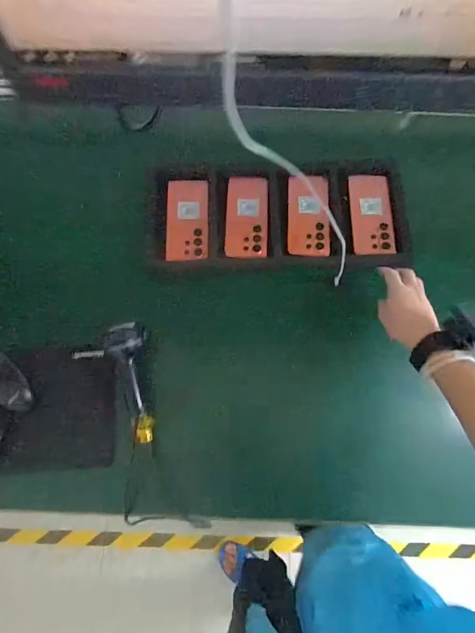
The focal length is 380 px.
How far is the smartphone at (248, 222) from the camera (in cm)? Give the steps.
Edges: (247, 177), (245, 259)
Physical span parallel to the image plane: about 15.2 cm
Span in the image = sqrt((247 - 245)^2 + (259 - 177)^2) = 82 px
Distance = focal length * physical span / span in the image = 380 * 15.2 / 82 = 70.4 cm
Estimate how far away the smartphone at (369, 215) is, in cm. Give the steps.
Edges: (368, 175), (375, 255)
Physical span parallel to the image plane: about 15.2 cm
Span in the image = sqrt((375 - 368)^2 + (255 - 175)^2) = 80 px
Distance = focal length * physical span / span in the image = 380 * 15.2 / 80 = 72.2 cm
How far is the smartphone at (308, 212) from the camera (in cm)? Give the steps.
Edges: (309, 176), (309, 257)
Physical span parallel to the image plane: about 15.0 cm
Span in the image = 257 - 176 = 81 px
Distance = focal length * physical span / span in the image = 380 * 15.0 / 81 = 70.4 cm
